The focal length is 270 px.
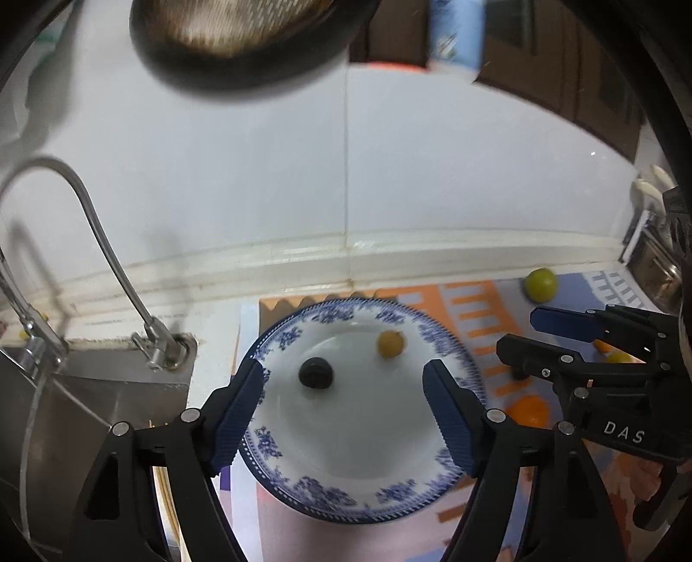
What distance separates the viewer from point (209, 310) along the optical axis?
0.297 m

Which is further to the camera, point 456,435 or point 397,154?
point 397,154

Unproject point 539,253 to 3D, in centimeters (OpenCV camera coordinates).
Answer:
(31.8, -6.4, 34.2)

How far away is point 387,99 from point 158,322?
1.043 ft

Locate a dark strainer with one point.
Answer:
(242, 39)

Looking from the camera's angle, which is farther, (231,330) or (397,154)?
(231,330)

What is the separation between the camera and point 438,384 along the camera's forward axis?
9.8 centimetres

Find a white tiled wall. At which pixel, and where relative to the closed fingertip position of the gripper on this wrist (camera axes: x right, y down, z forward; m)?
[346, 172], offset (0.003, -0.156, 0.117)

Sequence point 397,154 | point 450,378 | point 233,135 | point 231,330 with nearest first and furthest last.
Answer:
point 450,378
point 233,135
point 397,154
point 231,330

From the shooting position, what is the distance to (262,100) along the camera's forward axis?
7.23 inches

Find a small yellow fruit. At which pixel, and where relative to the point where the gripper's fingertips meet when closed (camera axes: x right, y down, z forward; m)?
(391, 344), offset (0.044, 0.011, 0.105)

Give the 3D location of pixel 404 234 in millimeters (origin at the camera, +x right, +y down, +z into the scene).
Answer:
(74, -71, 311)

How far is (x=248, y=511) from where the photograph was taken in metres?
0.142

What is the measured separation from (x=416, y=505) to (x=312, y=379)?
13.2 centimetres

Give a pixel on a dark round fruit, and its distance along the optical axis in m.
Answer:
(315, 374), 0.211 m

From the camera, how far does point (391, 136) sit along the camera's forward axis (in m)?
0.226

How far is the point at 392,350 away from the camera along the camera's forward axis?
235 mm

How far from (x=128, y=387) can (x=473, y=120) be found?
19.53 inches

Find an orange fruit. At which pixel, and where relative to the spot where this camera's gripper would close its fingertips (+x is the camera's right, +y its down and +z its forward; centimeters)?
[528,410], offset (15.6, 6.3, 3.6)

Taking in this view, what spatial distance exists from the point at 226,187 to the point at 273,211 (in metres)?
0.057

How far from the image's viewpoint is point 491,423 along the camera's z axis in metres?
0.067

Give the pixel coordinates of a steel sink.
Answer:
(87,402)

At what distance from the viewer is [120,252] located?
25.3 centimetres
